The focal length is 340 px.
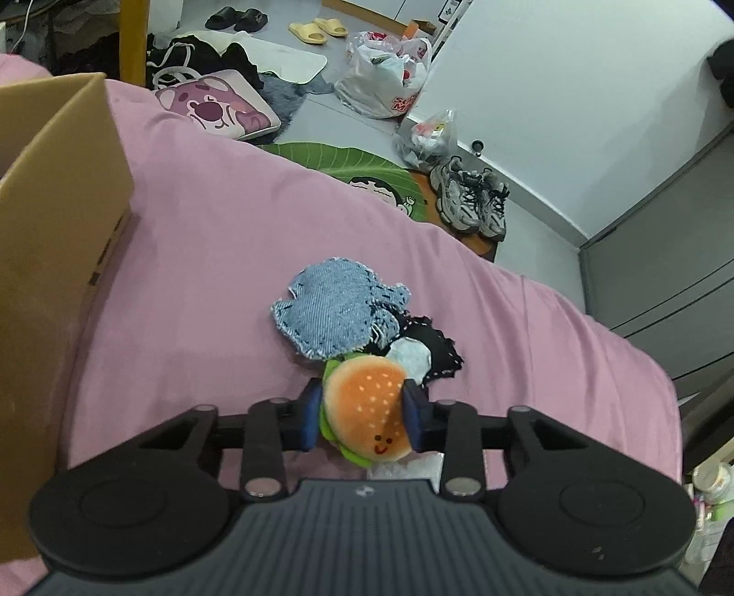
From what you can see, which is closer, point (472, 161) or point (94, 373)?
point (94, 373)

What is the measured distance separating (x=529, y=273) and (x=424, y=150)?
519mm

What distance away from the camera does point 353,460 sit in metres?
0.134

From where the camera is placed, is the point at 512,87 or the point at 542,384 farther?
the point at 512,87

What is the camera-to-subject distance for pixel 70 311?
0.347ft

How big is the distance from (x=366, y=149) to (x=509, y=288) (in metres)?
0.873

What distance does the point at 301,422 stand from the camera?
98 mm

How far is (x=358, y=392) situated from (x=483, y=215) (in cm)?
91.9

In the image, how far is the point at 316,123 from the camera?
944 millimetres

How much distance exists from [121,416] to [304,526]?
0.407 ft

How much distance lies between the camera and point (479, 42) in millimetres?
753

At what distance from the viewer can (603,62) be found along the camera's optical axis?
622 millimetres

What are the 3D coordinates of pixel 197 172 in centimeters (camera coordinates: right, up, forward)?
(-10.4, 8.5, 18.6)

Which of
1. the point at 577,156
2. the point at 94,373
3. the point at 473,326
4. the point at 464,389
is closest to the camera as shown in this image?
the point at 94,373

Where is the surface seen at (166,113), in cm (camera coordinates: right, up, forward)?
(-15.2, 15.1, 20.0)

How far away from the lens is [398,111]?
40.11 inches

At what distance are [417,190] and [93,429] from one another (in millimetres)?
975

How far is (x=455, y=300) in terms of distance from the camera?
0.720 ft

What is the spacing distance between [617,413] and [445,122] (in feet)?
2.963

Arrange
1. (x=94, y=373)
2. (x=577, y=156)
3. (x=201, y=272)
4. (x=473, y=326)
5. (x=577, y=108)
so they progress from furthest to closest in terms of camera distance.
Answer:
1. (x=577, y=156)
2. (x=577, y=108)
3. (x=473, y=326)
4. (x=201, y=272)
5. (x=94, y=373)

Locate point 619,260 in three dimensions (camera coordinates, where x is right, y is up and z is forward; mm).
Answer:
(964, 177, 1008)

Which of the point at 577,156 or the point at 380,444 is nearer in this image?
the point at 380,444

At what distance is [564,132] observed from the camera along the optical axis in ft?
2.905
